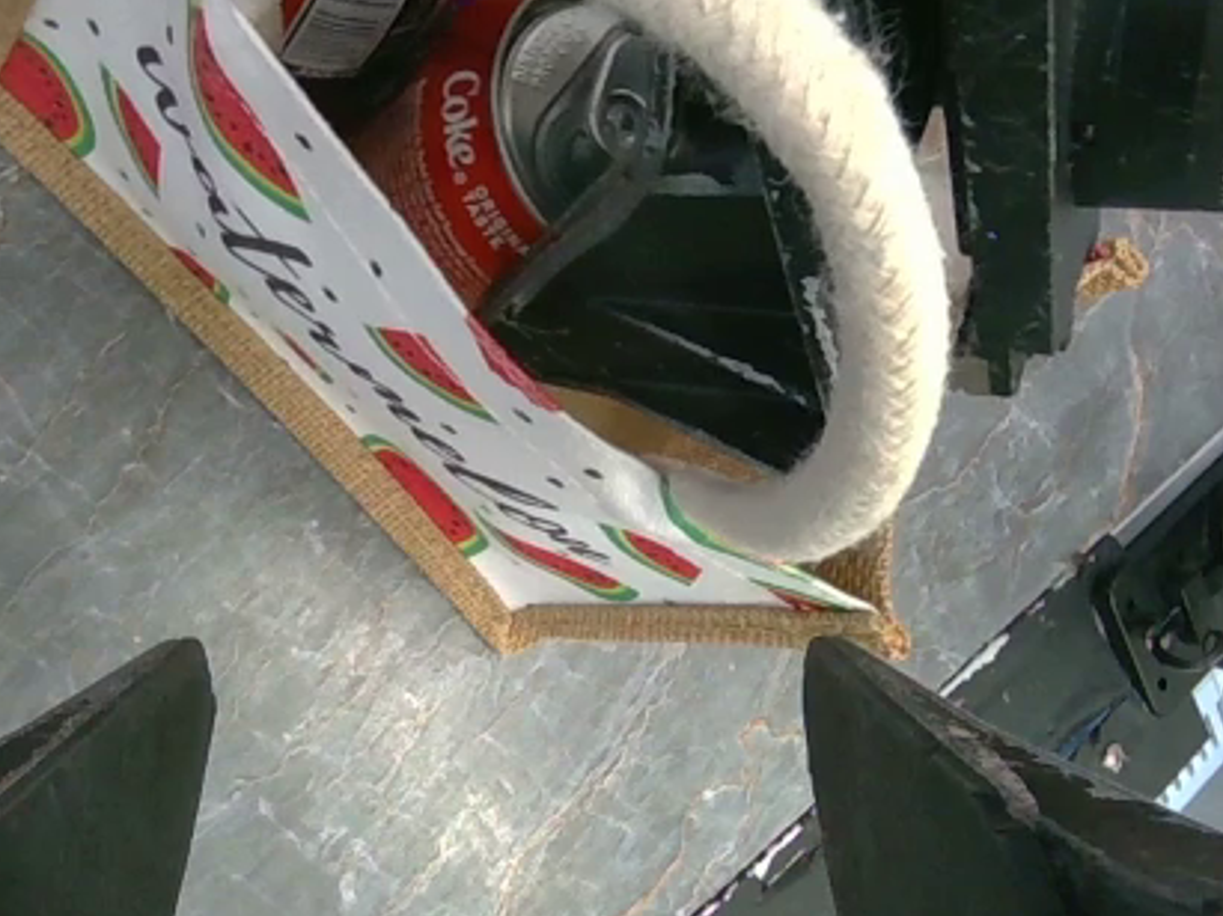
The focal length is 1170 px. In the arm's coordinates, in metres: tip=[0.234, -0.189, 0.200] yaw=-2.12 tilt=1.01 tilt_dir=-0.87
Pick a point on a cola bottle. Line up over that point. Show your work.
Cola bottle: pixel (358, 22)
Where the gripper would land: (201, 608)
Gap right in the picture ≈ 0.001 m
Gap up in the picture ≈ 0.109 m
Picture right, in the arm's axes = (cos(yaw), sin(yaw)) = (cos(-2.12), sin(-2.12)) = (-0.522, -0.853)
Picture up, in the arm's axes = (-sin(yaw), cos(yaw)) = (0.853, -0.522)
Move = gap right × picture right + gap up × picture up = 0.001 × (-0.522, -0.853) + 0.109 × (0.853, -0.522) = (0.092, -0.058) m
Target = tip + move = (0.234, -0.189) + (0.092, -0.058) = (0.326, -0.247) m
Distance to move = √(0.092² + (-0.058)²) = 0.109 m
Lined up before moving (within 0.02 m)? 0.109 ≥ 0.02, so no
